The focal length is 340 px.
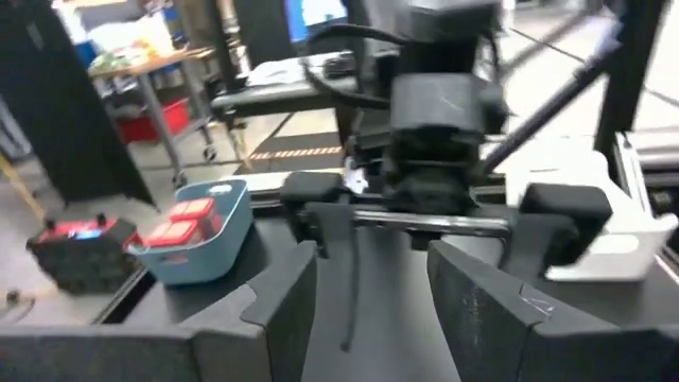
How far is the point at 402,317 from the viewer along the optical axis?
40.5 centimetres

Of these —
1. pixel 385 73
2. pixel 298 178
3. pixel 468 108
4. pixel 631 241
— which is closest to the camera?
pixel 468 108

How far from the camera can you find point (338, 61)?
1.014 m

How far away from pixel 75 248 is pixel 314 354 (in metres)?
1.850

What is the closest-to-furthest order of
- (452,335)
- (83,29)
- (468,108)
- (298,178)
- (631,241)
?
1. (452,335)
2. (468,108)
3. (298,178)
4. (631,241)
5. (83,29)

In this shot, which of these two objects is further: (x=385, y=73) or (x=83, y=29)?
(x=83, y=29)

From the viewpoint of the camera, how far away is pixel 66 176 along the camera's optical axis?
273.3 cm

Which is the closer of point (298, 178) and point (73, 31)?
point (298, 178)

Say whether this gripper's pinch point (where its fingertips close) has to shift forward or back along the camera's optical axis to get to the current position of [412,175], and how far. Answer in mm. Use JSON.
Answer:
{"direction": "forward", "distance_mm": 86}

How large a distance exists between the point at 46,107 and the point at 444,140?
317.5 cm

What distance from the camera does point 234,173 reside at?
290.0cm

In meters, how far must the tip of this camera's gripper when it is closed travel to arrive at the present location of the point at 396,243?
0.424

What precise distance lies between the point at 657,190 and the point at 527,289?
66.0 cm

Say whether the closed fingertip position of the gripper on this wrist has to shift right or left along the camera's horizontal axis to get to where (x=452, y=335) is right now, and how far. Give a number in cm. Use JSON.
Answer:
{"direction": "right", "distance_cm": 1.8}

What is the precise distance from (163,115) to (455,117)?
3156mm

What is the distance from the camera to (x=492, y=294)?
0.069 m

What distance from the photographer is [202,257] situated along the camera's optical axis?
485 millimetres

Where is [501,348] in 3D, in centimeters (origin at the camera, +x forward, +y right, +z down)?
(6.6, 3.1, 3.0)

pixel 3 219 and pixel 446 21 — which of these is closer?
pixel 446 21

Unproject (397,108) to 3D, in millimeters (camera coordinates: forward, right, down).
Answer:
(170, 27, -42)

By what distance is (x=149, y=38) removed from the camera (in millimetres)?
2687

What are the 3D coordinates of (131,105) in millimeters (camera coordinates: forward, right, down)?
(2897, -1800, -753)

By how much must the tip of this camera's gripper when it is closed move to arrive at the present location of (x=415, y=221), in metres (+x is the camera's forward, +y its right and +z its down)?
(0.083, 0.031, -0.004)

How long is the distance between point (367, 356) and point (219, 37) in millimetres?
923

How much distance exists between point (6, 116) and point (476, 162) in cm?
397.5

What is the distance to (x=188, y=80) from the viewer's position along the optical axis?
3127 mm

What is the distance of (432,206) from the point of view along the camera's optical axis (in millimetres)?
195
